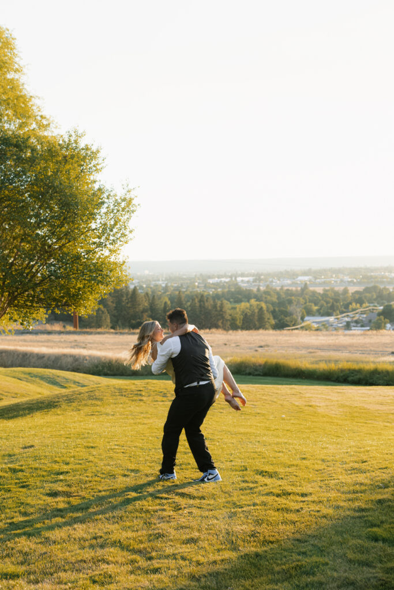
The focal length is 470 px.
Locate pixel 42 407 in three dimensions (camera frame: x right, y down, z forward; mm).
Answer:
(-5919, 4296, 17844)

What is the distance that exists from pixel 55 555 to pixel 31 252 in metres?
14.7

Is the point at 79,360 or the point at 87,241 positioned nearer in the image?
the point at 87,241

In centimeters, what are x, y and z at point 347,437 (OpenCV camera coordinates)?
(379, 358, 1174)

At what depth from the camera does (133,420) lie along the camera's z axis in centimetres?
1391

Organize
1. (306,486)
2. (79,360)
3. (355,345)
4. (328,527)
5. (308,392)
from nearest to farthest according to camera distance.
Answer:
(328,527) → (306,486) → (308,392) → (79,360) → (355,345)

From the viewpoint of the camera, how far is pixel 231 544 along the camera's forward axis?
510cm

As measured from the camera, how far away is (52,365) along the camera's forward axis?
37750mm

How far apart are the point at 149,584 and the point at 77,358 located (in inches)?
1366

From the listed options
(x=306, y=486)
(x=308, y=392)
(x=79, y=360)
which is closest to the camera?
(x=306, y=486)

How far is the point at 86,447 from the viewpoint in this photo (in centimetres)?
1004

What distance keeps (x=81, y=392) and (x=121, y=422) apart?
676 centimetres

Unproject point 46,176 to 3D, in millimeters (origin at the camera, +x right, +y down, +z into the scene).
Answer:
(-5901, -4646, 18266)

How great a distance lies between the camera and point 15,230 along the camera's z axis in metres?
18.5

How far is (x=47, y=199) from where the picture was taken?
1809 cm

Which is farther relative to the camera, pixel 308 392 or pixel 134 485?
pixel 308 392

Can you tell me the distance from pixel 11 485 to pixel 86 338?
60.8m

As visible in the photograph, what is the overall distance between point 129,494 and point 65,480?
57.8 inches

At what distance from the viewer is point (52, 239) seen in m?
18.5

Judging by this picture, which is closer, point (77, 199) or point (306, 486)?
point (306, 486)

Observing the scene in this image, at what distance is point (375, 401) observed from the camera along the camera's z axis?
18859 mm

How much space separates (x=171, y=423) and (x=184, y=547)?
91.9 inches

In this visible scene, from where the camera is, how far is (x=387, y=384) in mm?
28938
